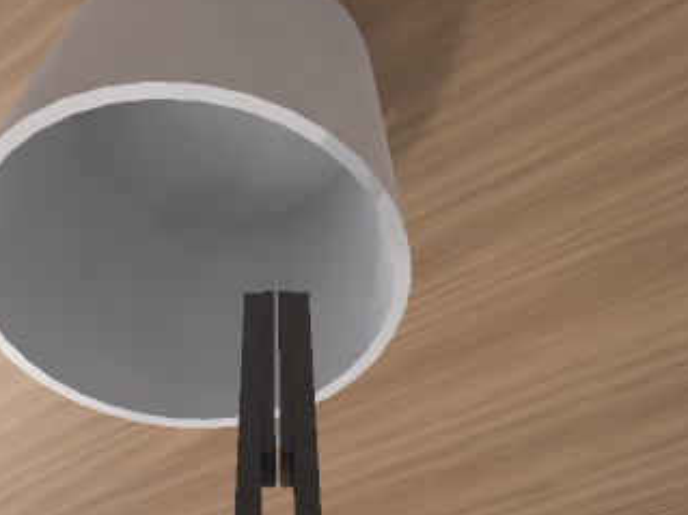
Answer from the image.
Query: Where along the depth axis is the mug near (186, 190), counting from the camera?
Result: 20.9 cm
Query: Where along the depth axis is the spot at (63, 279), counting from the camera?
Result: 16.9 cm
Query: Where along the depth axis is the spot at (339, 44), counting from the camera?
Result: 15.4 cm
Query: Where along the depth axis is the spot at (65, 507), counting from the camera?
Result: 32.0 cm
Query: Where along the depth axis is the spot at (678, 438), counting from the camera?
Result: 30.6 cm
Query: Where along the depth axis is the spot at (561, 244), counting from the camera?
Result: 23.7 cm
